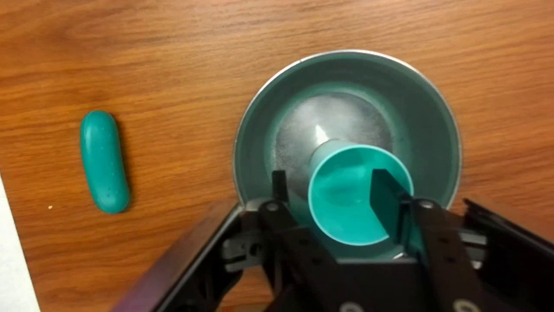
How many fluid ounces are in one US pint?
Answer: 16 fluid ounces
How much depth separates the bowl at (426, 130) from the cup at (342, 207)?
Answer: 30 mm
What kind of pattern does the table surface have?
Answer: It has a brown wood grain pattern with darker streaks.
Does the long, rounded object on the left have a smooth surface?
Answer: Yes, its surface looks smooth.
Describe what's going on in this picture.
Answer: A black gripper reaches over a wooden surface, with its fingers at a turquoise cup inside a round metallic bowl. A smooth, rounded teal object lies on the wood to the left. The corner of something white shows at the lower left edge.
